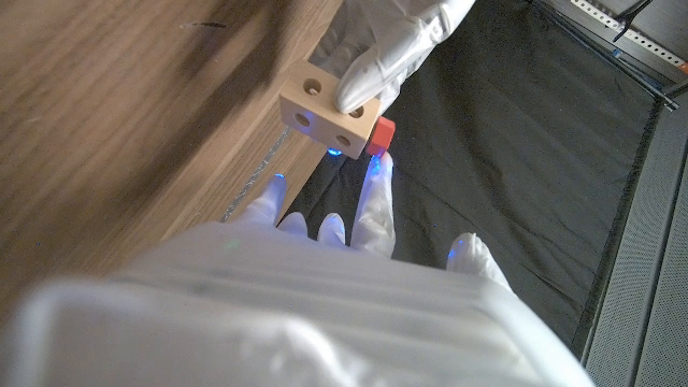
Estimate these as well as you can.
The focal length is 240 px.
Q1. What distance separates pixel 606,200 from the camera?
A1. 0.728m

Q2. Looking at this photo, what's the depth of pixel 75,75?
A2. 0.123m

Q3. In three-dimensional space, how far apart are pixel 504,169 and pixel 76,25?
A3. 0.833m

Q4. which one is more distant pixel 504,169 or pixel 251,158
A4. pixel 504,169

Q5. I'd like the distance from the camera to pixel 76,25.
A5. 0.114m

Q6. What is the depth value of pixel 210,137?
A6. 0.232m

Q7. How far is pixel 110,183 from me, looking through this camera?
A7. 0.168m

